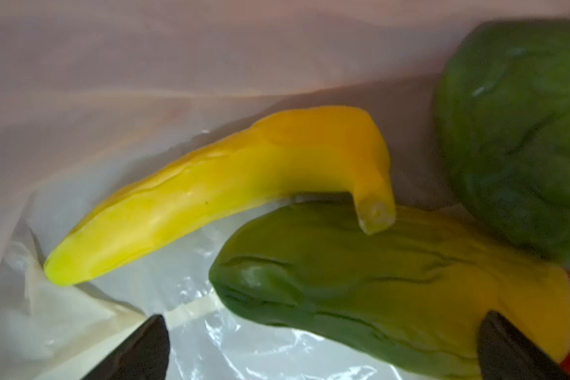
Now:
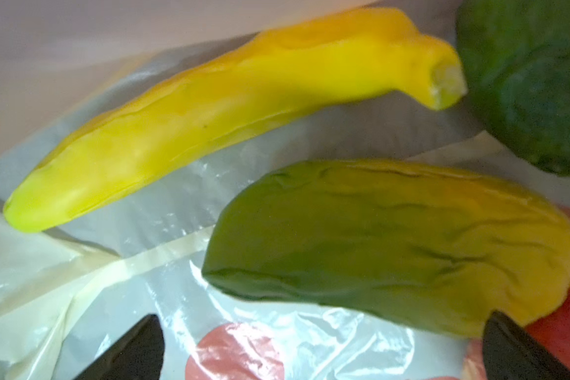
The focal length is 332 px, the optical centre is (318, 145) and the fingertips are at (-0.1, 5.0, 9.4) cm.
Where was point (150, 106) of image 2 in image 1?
[162, 184]
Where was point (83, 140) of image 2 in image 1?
[107, 211]
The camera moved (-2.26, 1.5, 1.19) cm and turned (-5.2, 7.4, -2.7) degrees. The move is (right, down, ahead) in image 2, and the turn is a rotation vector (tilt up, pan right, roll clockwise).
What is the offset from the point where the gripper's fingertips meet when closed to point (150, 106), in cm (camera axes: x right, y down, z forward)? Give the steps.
Same point in image 1: (162, 184)
Lens distortion: small, but non-square pixels can throw off triangulation
Depth ~ 12.1 cm
Right of the camera = (x - centre x) * depth / focal length = (150 - 318) * 12.1 / 332 = -6.1 cm
Down from the camera = (y - centre y) * depth / focal length = (106 - 145) * 12.1 / 332 = -1.4 cm
From the fingertips = (right, down, depth) - fingertips = (-6.1, -1.4, 12.1) - (-0.1, 5.0, 9.4) = (-6.0, -6.4, 2.7) cm
Would closing now pinch that exact spot? no
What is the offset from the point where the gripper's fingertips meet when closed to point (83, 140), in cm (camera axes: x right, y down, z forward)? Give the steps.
Same point in image 1: (107, 211)
Lens distortion: small, but non-square pixels can throw off triangulation
Depth ~ 12.3 cm
Right of the camera = (x - centre x) * depth / focal length = (83 - 318) * 12.3 / 332 = -8.7 cm
Down from the camera = (y - centre y) * depth / focal length = (140 - 145) * 12.3 / 332 = -0.2 cm
From the fingertips = (right, down, depth) - fingertips = (-8.7, -0.2, 12.3) - (-0.1, 5.0, 9.4) = (-8.6, -5.2, 2.9) cm
Would closing now pinch that exact spot? no
